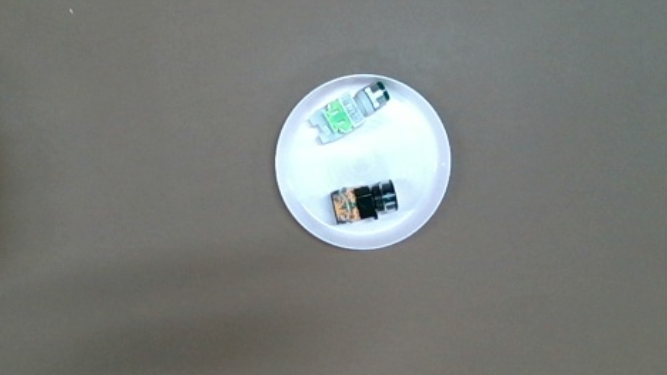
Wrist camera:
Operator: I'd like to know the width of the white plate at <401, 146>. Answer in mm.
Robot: Close to 184 millimeters.
